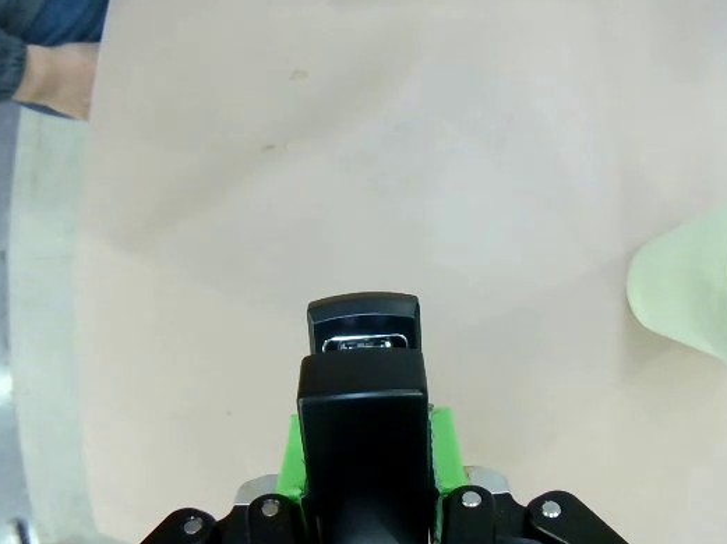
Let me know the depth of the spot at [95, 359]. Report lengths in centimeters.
36 cm.
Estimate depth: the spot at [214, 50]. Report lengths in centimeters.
Roughly 36 cm from the viewpoint.
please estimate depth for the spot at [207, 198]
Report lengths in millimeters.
It's roughly 354 mm from the lens.
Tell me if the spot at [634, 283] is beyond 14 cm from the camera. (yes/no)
Yes.
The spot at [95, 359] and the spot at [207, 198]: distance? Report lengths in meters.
~0.16 m
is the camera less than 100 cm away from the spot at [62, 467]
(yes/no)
No.
